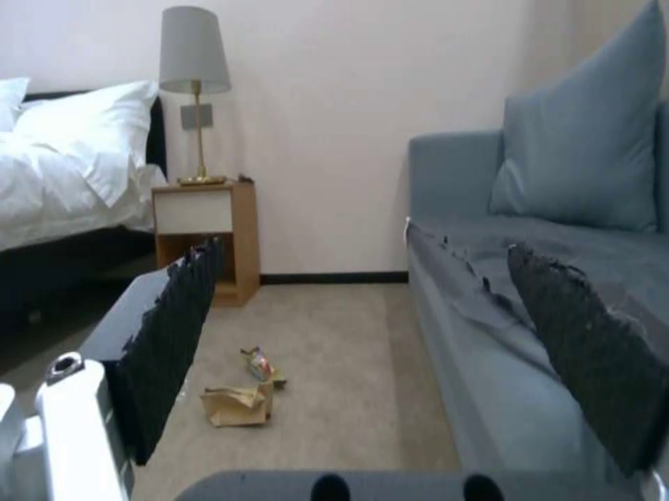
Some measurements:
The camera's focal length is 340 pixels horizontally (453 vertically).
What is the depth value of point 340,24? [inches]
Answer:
~67.9in
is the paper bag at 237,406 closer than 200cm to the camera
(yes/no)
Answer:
yes
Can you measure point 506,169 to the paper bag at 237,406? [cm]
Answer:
~128.6cm
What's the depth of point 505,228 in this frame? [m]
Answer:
~1.021m
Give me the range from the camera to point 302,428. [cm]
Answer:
~84.3cm
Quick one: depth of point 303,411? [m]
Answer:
~0.904m
